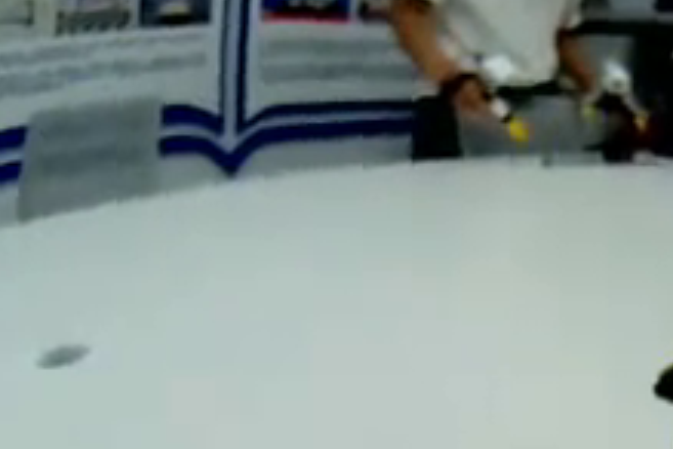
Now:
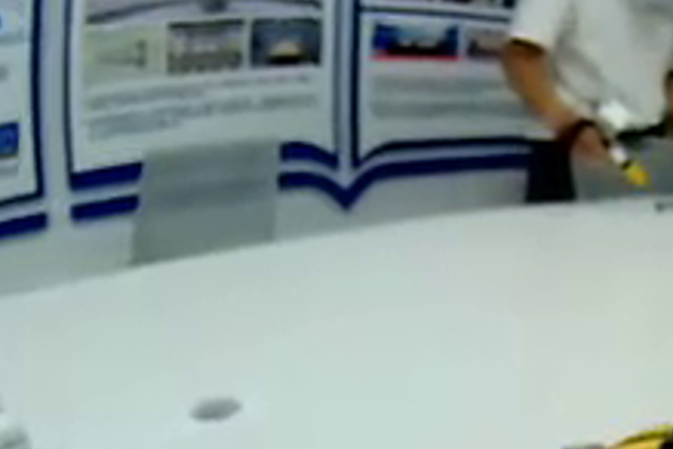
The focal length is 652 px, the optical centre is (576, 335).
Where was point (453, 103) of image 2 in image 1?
[340, 66]
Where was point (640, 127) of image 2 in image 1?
[527, 84]
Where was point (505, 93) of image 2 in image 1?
[393, 56]
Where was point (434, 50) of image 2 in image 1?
[324, 11]
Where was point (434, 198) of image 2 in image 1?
[320, 162]
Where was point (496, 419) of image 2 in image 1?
[361, 360]
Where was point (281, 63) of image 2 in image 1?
[169, 22]
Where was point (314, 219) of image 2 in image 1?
[198, 185]
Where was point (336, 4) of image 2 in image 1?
out of view
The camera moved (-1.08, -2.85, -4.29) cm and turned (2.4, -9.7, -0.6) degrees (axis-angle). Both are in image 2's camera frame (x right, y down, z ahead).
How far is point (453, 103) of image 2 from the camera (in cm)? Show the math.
Match in image 1: (340, 66)
Lens distortion: too large to triangulate
Depth ≈ 243.4 cm
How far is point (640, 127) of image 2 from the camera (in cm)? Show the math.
Match in image 1: (527, 84)
Lens distortion: too large to triangulate
Depth ≈ 152.3 cm
